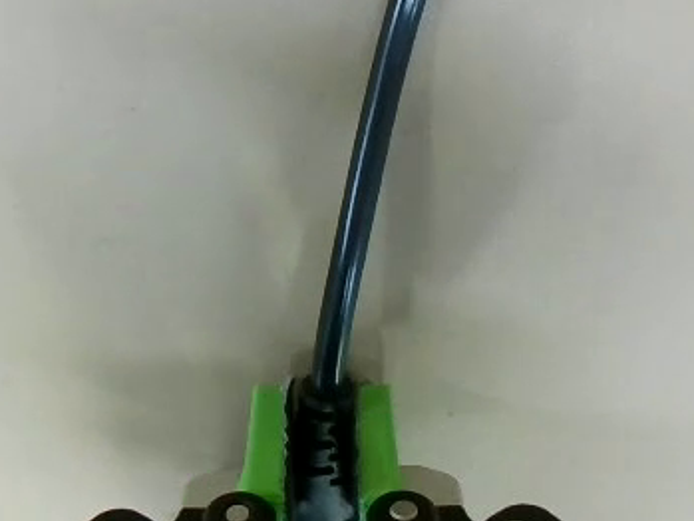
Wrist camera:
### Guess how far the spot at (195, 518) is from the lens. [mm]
109

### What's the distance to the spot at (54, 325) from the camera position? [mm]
158

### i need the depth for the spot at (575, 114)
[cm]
13.7

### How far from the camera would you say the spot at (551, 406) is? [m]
0.164

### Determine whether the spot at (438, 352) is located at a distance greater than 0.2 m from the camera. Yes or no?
No.

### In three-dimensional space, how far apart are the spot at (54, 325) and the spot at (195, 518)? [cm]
7.0

